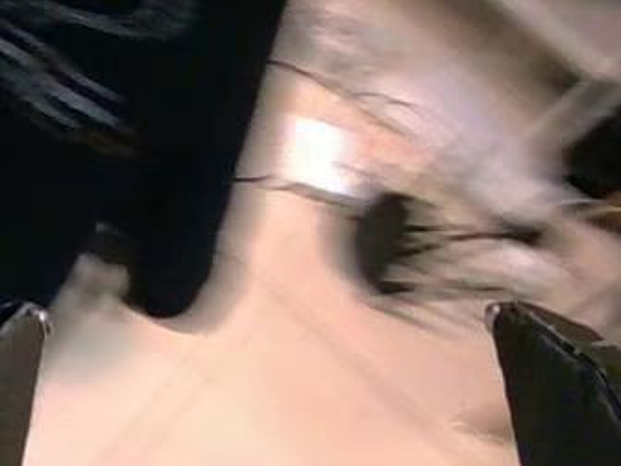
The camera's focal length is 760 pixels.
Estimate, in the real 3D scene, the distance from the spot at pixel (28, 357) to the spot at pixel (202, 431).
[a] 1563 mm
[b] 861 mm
b
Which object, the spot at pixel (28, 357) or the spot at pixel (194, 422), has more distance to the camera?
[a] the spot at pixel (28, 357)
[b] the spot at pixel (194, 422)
b
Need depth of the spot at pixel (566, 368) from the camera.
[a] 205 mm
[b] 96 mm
b
